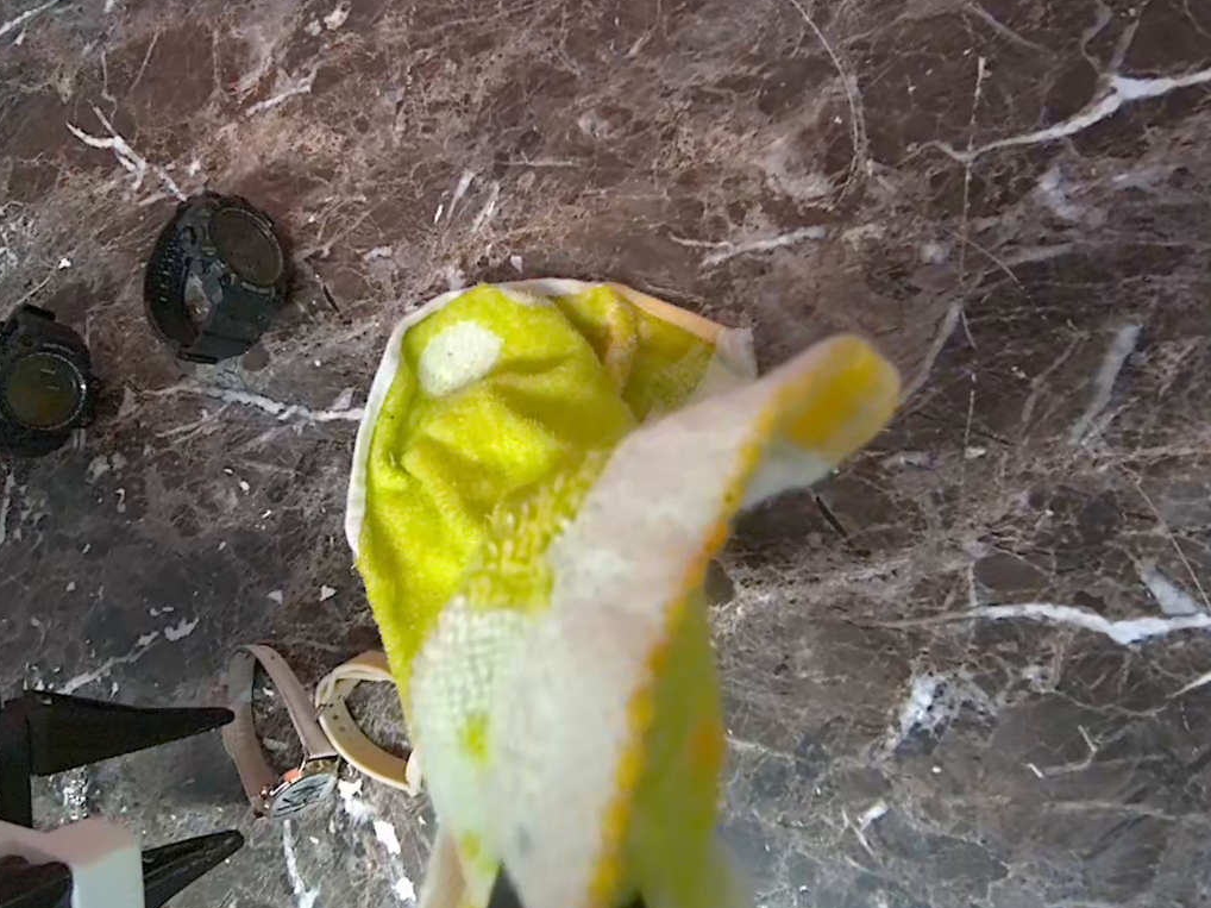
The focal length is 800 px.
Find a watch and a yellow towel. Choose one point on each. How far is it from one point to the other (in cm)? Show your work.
Watch: pixel (290, 790), depth ≈ 33.7 cm
Yellow towel: pixel (512, 418), depth ≈ 30.9 cm
Offset across the image ≈ 17.4 cm
Depth offset = 33.7 − 30.9 = 2.8 cm
Total distance = √(offset across the image² + depth offset²) = √(17.4² + 2.8²) = 17.6 cm
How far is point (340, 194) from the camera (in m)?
0.399
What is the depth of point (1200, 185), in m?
0.268
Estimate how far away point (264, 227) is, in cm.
38.9
